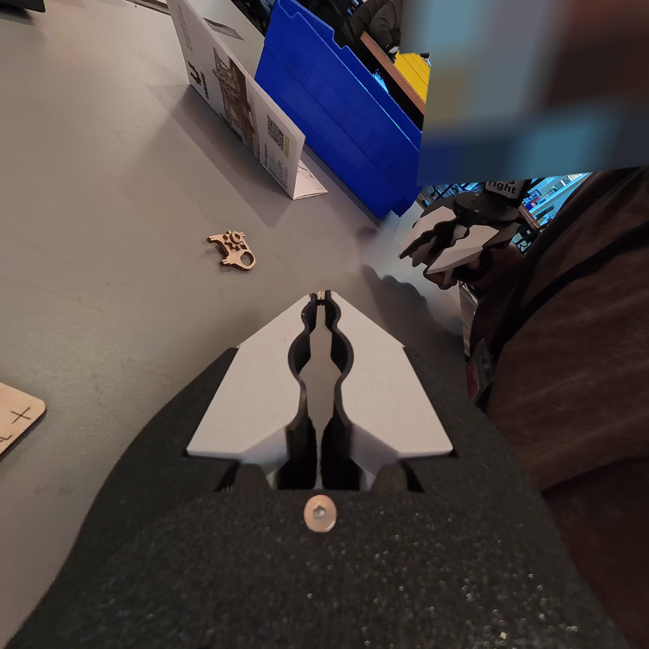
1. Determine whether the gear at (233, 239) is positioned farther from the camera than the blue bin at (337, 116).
No
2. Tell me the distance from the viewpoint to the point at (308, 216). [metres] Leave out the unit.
0.305
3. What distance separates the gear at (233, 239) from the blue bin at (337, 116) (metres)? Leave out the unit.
0.298
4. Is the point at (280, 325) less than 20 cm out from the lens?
Yes
